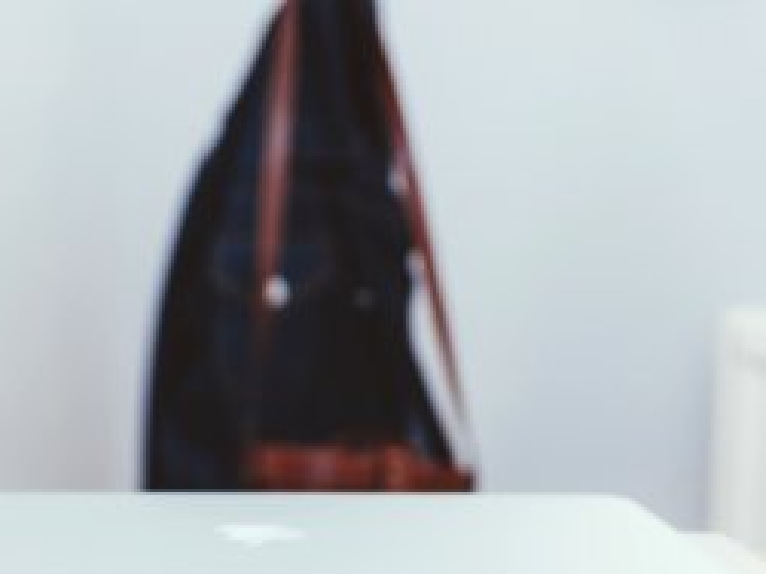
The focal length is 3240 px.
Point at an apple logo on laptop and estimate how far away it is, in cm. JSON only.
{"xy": [260, 535], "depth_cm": 113.1}
